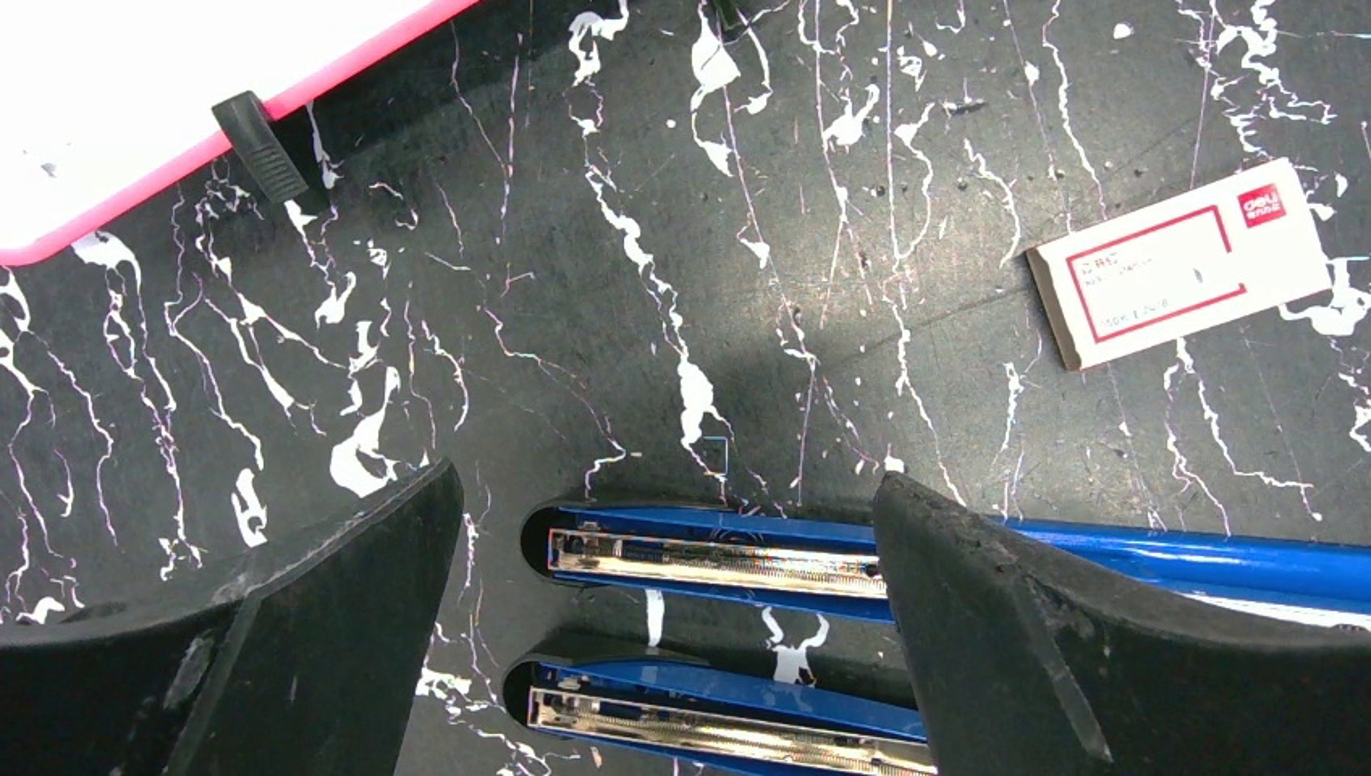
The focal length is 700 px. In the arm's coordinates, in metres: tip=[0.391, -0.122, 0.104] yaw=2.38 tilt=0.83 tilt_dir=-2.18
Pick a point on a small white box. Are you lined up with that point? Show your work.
Small white box: pixel (1211, 257)
Going straight down, the gripper lands at: (706, 433)
Gap right in the image ≈ 0.146 m
Gap up in the image ≈ 0.055 m
Image right, in the arm's axes = (cos(yaw), sin(yaw)) = (cos(2.38), sin(2.38)) = (-0.724, 0.690)
Image up, in the arm's axes = (-sin(yaw), cos(yaw)) = (-0.690, -0.724)
Move = gap right · image right + gap up · image up = 0.146 · (-0.724, 0.690) + 0.055 · (-0.690, -0.724) = (-0.144, 0.061) m
Target = tip + move = (0.391, -0.122) + (-0.144, 0.061) = (0.247, -0.061) m
Distance to move = √((-0.144)² + 0.061²) = 0.156 m
Lined up (within 0.02 m)? 0.156 ≥ 0.02, so no
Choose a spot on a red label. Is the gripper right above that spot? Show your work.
Red label: pixel (1258, 202)
Going straight down, the gripper lands at: (706, 433)
Gap right in the image ≈ 0.157 m
Gap up in the image ≈ 0.069 m
Image right, in the arm's axes = (cos(yaw), sin(yaw)) = (cos(2.38), sin(2.38)) = (-0.724, 0.690)
Image up, in the arm's axes = (-sin(yaw), cos(yaw)) = (-0.690, -0.724)
Move = gap right · image right + gap up · image up = 0.157 · (-0.724, 0.690) + 0.069 · (-0.690, -0.724) = (-0.161, 0.058) m
Target = tip + move = (0.391, -0.122) + (-0.161, 0.058) = (0.230, -0.064) m
Distance to move = √((-0.161)² + 0.058²) = 0.171 m
Lined up (within 0.02 m)? 0.171 ≥ 0.02, so no
